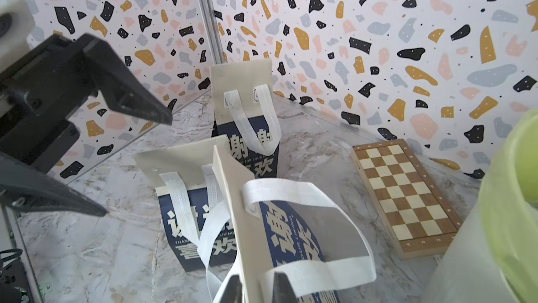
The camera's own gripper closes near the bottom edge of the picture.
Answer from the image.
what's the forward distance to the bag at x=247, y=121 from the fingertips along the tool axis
approx. 14.9 inches
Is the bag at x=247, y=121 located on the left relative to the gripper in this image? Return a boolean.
true
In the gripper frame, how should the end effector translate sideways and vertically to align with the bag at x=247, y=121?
left by 1.0 inches, down by 3.6 inches
